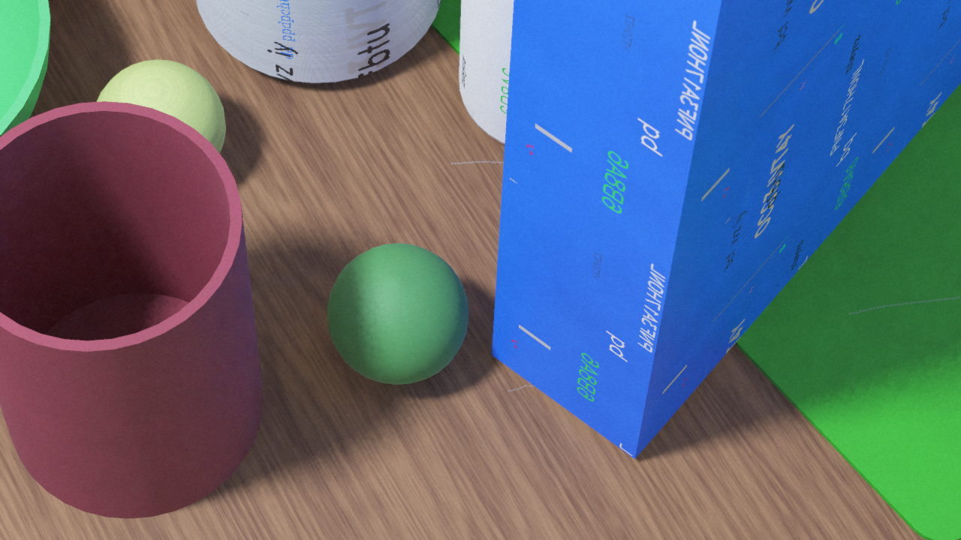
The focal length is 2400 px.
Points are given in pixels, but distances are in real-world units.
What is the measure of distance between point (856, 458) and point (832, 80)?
0.130m

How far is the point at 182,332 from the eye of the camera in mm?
602

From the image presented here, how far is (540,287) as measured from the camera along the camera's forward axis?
0.653m

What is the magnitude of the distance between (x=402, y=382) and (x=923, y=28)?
0.177 meters

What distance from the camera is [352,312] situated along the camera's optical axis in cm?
67.6

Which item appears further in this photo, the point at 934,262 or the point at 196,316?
the point at 934,262

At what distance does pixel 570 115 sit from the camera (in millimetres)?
574

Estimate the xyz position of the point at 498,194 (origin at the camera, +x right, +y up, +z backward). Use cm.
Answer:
(0.5, 2.3, -73.8)

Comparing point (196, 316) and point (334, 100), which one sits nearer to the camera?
point (196, 316)

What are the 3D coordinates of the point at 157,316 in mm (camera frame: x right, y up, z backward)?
(-95, -14, -709)

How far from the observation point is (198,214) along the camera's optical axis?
659 mm

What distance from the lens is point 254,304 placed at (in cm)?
71.6

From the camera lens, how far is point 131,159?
25.50 inches

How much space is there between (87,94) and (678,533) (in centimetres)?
23.2

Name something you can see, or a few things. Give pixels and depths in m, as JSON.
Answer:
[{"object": "ball", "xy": [398, 313], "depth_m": 0.672}]

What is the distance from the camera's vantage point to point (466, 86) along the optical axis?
0.735 meters

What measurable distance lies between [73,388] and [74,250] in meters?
0.081

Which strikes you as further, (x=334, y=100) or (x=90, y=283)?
(x=334, y=100)
